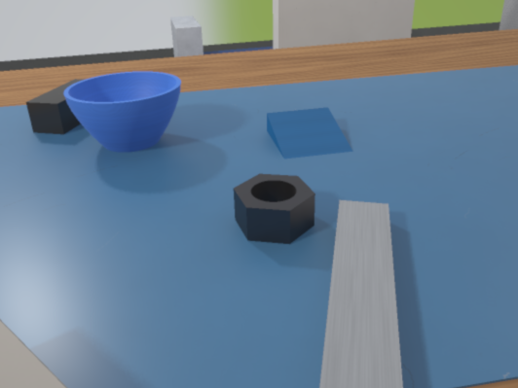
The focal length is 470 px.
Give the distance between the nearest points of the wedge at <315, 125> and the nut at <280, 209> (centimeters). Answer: 7
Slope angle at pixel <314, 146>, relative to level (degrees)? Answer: 15
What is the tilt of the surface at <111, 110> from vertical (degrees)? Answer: 12
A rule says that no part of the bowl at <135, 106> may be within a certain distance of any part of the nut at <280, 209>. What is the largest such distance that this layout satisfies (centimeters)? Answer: 11
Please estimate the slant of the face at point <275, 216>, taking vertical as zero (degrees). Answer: 0
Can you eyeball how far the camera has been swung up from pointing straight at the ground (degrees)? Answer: 61
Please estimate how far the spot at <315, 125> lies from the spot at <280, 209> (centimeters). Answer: 15
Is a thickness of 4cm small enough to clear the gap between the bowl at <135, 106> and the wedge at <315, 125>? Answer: yep
